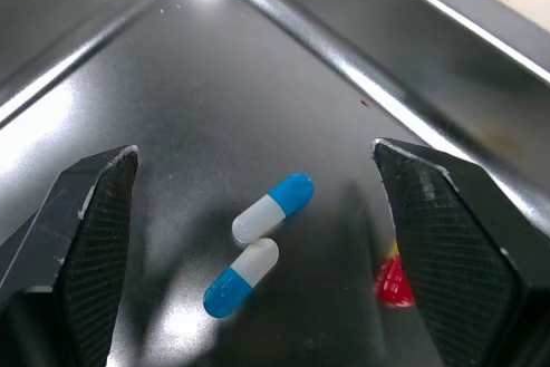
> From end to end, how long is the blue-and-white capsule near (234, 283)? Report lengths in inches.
0.9 inches
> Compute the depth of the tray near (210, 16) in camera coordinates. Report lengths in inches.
5.4 inches
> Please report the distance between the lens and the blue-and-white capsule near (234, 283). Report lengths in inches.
4.0 inches
